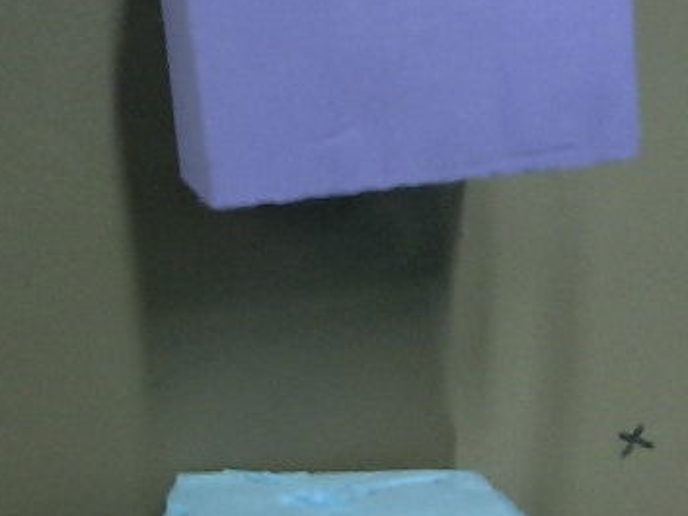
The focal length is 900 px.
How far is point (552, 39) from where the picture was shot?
12.1 centimetres

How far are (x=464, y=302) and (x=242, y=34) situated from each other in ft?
0.309

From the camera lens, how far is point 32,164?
0.163 metres

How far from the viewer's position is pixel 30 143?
163mm

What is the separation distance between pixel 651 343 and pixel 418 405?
53 mm

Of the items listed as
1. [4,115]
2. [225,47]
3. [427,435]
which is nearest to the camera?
[225,47]

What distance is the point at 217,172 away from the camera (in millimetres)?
114

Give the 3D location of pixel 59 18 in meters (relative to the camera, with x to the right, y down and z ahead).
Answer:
(-0.053, -0.044, 0.161)

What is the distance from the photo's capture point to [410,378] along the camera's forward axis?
0.189m

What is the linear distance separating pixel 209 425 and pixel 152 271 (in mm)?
33

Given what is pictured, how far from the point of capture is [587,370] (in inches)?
7.82

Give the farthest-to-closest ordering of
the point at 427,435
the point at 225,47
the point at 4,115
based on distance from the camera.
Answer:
1. the point at 427,435
2. the point at 4,115
3. the point at 225,47

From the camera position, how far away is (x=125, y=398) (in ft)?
0.574

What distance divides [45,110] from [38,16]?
0.017 metres

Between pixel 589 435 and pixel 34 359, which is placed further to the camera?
pixel 589 435

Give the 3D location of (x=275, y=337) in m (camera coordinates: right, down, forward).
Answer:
(-0.014, 0.016, 0.181)

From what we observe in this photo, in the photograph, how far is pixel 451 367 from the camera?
0.626ft

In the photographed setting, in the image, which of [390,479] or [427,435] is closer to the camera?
[390,479]

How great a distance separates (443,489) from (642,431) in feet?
0.206

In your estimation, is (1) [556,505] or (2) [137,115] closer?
(2) [137,115]

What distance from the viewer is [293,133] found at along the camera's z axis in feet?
0.378

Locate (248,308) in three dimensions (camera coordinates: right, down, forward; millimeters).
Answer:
(-19, 10, 178)

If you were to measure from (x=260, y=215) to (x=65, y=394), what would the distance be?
0.168 feet
